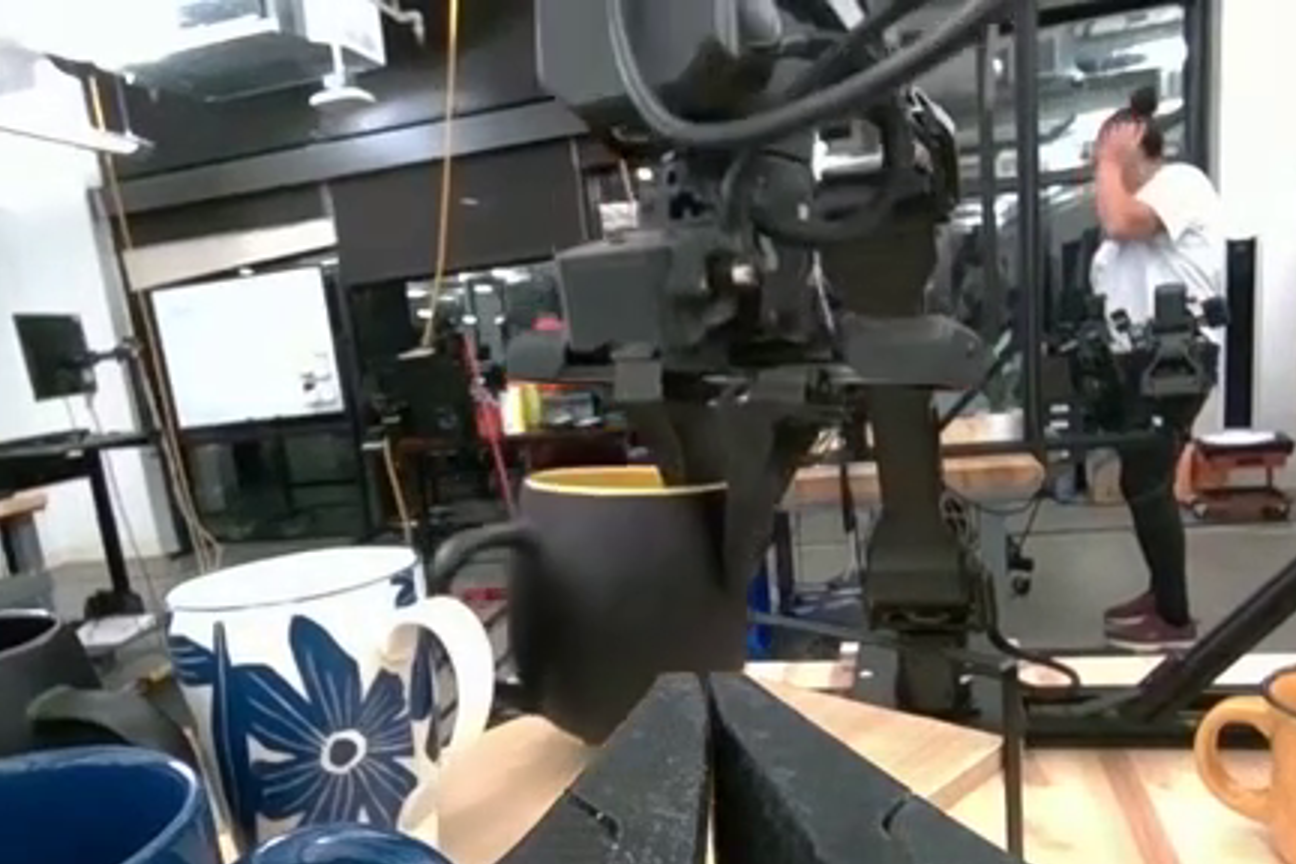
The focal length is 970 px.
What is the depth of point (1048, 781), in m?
0.665
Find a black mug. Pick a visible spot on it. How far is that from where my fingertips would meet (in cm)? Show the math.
Where the fingertips would meet: pixel (702, 719), depth ~ 11.0 cm
Black mug: pixel (625, 583), depth ~ 39.8 cm
Ahead = object depth - fingertip depth = 39.8 - 11.0 = 28.8 cm
Right of the fingertips ~ -0.5 cm
Down from the fingertips ~ -0.5 cm
Total distance = sqrt(ahead**2 + right**2 + down**2) = sqrt(28.8**2 + (-0.5)**2 + (-0.5)**2) = 28.8 cm
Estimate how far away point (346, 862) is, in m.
0.192
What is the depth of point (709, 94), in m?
0.333
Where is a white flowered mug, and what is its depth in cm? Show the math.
Location: (334, 706)
Opposite edges: (187, 696), (490, 696)
Size in pixels = 490 - 187 = 303 px
Physical size ~ 8.8 cm
Distance from the camera = focal length * physical size / size in pixels = 970 * 8.8 / 303 = 28.2 cm
